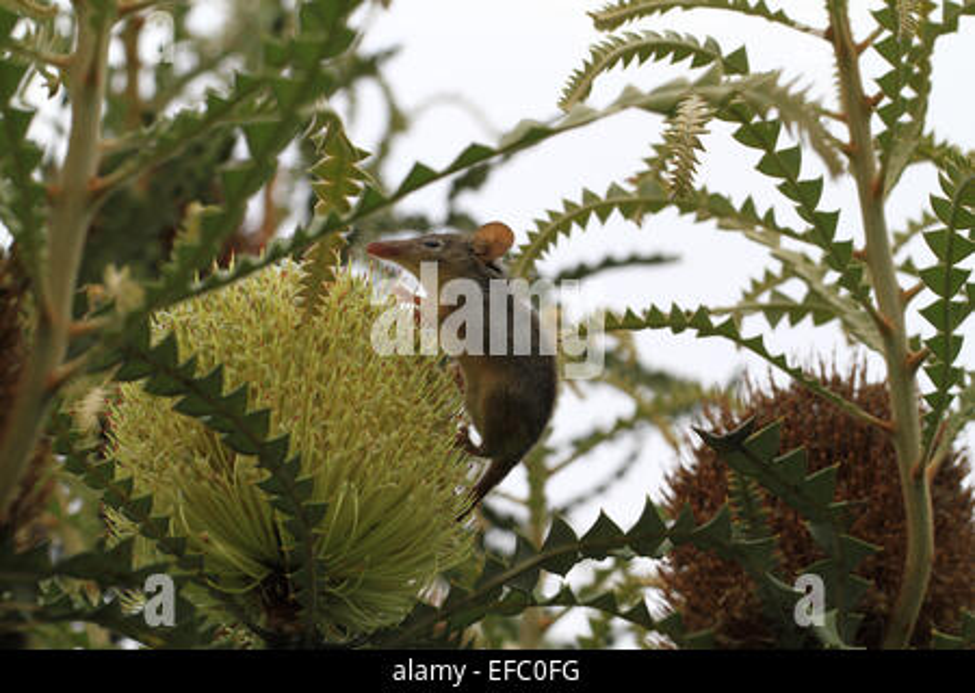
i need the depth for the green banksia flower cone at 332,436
It's roughly 42.4 centimeters from the lens.
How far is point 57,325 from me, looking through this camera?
Depth: 36.7 centimeters.
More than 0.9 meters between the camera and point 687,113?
No
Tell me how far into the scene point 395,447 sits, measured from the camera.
I'd estimate 43.4 centimeters.
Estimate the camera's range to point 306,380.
42.6 centimeters.
